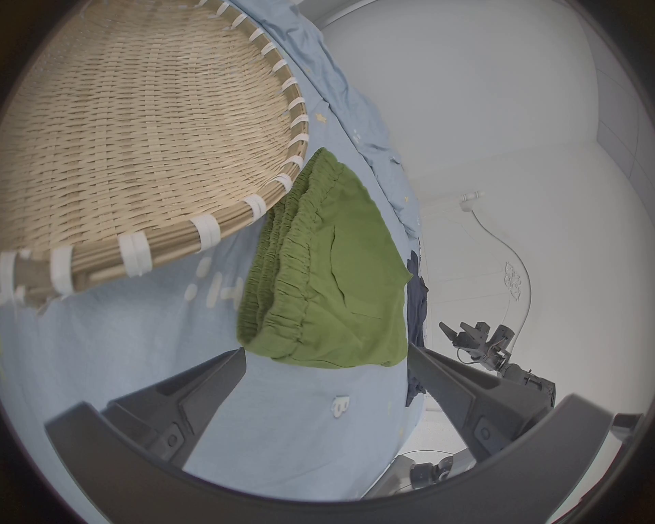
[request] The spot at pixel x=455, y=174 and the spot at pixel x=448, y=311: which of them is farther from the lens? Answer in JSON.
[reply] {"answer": "spot at pixel x=455, y=174"}
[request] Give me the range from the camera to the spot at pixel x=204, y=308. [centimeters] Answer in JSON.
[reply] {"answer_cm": 10.9}
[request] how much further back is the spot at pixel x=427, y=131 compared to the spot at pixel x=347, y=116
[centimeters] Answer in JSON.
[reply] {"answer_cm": 74.6}
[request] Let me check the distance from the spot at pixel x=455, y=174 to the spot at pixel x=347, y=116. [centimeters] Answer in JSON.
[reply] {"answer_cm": 146.6}
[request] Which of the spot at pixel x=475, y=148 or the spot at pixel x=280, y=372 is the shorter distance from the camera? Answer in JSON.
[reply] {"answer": "spot at pixel x=280, y=372"}
